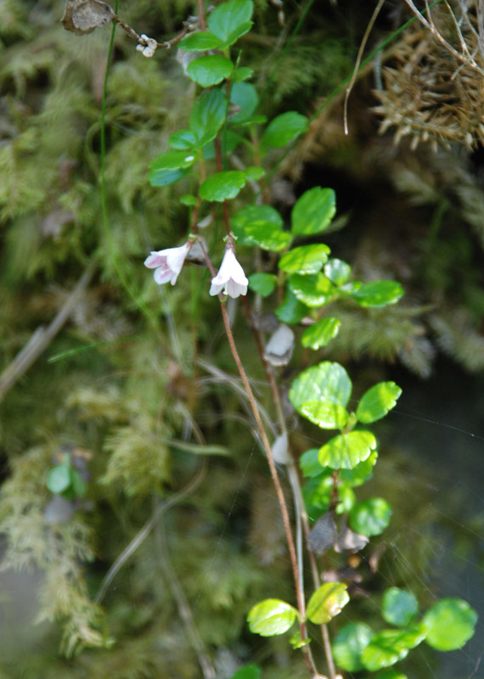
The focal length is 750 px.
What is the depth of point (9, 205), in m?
0.192
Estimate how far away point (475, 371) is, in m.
0.190
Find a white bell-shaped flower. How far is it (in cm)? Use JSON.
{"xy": [229, 277], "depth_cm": 13.9}
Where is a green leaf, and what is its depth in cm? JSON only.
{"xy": [390, 648], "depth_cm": 14.6}
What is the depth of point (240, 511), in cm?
19.4
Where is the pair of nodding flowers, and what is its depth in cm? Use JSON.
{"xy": [219, 282], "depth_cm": 13.9}
